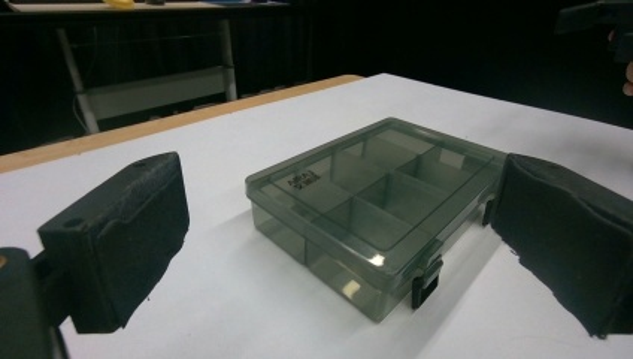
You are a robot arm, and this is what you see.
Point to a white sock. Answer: I can't answer that: there isn't a white sock in the photo.
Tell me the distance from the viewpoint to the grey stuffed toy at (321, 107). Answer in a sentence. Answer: I can't tell, because I don't see any grey stuffed toy.
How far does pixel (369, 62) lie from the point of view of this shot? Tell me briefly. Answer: Roughly 136.8 cm from the viewpoint.
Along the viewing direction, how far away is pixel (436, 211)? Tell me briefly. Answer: Close to 21.8 cm.
